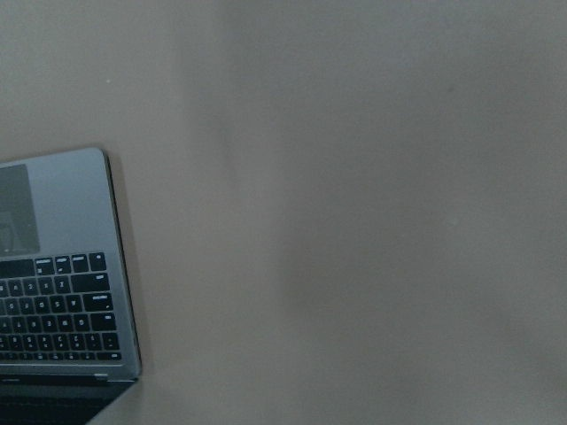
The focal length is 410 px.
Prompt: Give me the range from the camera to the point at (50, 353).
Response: The camera is 398 mm from the point at (50, 353).

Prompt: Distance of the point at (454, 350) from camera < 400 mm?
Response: yes

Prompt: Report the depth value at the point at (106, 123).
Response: About 361 mm.

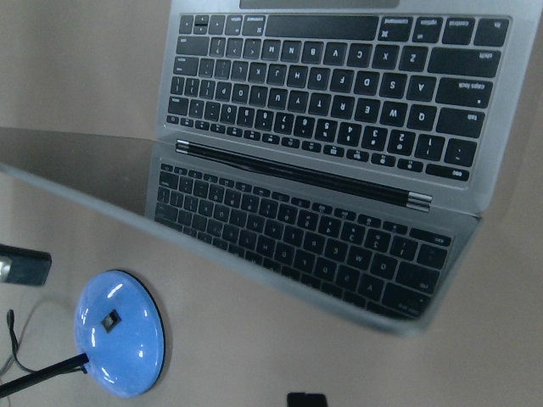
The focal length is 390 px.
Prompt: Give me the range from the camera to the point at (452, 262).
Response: The camera is 128 mm from the point at (452, 262).

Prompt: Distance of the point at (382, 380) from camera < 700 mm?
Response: yes

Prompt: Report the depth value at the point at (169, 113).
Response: About 386 mm.

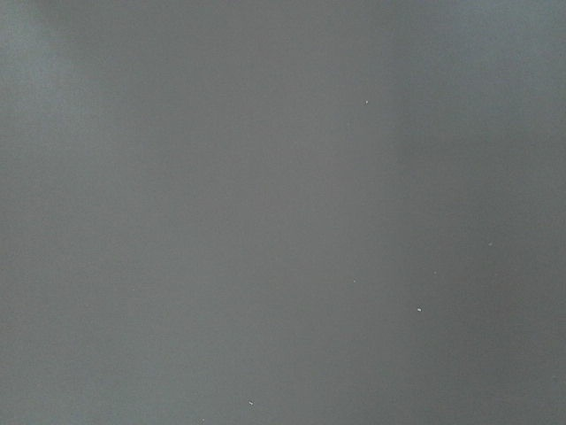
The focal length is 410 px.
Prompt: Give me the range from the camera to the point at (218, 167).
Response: The camera is 393 mm from the point at (218, 167).

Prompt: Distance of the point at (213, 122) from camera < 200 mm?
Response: no

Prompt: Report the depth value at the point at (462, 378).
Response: About 396 mm.

